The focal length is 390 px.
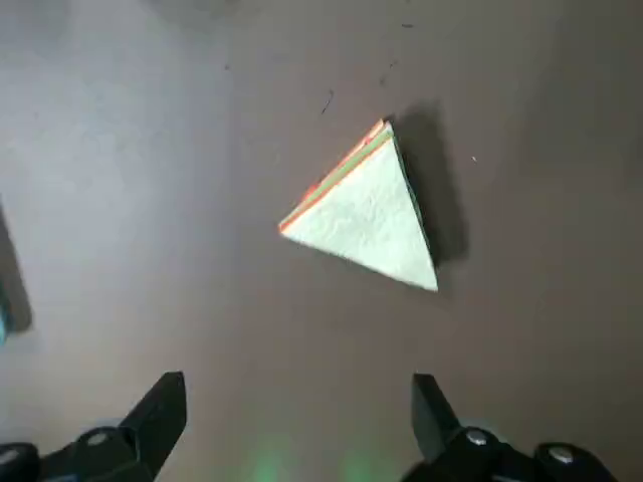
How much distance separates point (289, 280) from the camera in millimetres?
394

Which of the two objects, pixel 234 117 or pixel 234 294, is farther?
pixel 234 294

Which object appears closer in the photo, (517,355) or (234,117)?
(234,117)

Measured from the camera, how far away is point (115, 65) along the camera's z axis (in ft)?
1.031

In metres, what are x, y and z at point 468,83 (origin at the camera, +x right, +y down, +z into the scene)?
(0.114, -0.125, 0.303)

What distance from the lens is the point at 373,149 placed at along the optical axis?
0.957ft

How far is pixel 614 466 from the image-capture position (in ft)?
1.560

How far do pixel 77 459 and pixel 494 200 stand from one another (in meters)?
0.340

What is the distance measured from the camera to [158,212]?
1.214 feet

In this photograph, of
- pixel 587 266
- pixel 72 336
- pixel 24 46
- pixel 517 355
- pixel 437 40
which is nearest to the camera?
pixel 437 40

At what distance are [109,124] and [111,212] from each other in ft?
0.279

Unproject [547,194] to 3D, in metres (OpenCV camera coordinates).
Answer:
(0.195, -0.042, 0.336)

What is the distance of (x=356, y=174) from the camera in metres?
0.294

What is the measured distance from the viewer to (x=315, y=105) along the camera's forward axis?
1.046ft

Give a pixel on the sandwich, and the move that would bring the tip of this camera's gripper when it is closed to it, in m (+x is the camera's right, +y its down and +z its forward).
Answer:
[362,211], offset (0.040, -0.079, 0.153)

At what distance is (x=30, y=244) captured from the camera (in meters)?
0.396

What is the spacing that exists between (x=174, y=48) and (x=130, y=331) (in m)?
0.304

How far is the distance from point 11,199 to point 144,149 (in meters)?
0.153
